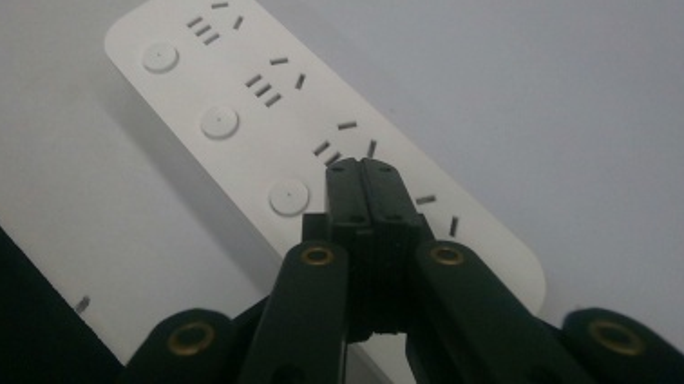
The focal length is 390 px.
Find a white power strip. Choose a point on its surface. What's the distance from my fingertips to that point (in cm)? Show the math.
Where the fingertips would meet: pixel (346, 196), depth ~ 11.2 cm
White power strip: pixel (261, 111), depth ~ 15.9 cm
Ahead = object depth - fingertip depth = 15.9 - 11.2 = 4.7 cm
Right of the fingertips ~ -3.1 cm
Down from the fingertips ~ -3.1 cm
Total distance = sqrt(ahead**2 + right**2 + down**2) = sqrt(4.7**2 + (-3.1)**2 + (-3.1)**2) = 6.4 cm
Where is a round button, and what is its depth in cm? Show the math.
Position in the image: (288, 192)
Edges: (270, 198), (308, 198)
Size in pixels = 308 - 270 = 38 px
Physical size ~ 1.4 cm
Distance = focal length * physical size / size in pixels = 390 * 1.4 / 38 = 14.4 cm
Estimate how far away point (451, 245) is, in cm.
7.5
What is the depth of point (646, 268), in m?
0.171
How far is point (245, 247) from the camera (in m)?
0.170
